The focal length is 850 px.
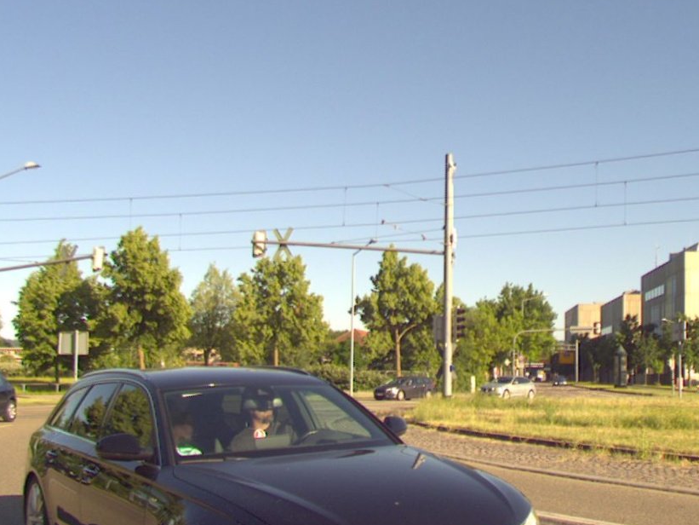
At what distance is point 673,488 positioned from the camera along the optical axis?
937cm

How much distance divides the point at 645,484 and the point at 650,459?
217cm

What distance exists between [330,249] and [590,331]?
42817 mm

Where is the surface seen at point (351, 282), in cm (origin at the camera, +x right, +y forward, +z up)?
(17, 5789, -140)

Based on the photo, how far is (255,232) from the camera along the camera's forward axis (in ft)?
106

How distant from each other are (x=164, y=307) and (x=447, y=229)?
868 inches

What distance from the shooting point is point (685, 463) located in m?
11.1

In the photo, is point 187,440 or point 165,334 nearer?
point 187,440

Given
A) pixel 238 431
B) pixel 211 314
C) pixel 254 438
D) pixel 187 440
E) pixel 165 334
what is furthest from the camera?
pixel 211 314

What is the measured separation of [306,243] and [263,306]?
27151 millimetres

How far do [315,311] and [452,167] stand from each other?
2660 centimetres

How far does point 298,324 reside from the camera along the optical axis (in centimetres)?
5373

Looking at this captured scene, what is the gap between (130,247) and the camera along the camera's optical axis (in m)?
47.5

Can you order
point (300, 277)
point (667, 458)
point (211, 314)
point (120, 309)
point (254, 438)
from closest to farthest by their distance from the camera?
point (254, 438) < point (667, 458) < point (120, 309) < point (300, 277) < point (211, 314)

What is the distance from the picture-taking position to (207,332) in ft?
202

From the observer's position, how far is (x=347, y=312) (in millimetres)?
61239

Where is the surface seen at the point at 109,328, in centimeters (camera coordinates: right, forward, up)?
(-1296, 4666, -356)

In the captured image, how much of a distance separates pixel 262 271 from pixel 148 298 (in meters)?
11.3

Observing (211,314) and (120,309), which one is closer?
(120,309)

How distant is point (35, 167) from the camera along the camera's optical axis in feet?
125

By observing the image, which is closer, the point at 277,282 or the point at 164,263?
the point at 164,263

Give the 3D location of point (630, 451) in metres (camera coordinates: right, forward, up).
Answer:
(4.18, 12.23, -2.72)

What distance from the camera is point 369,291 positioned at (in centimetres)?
6258
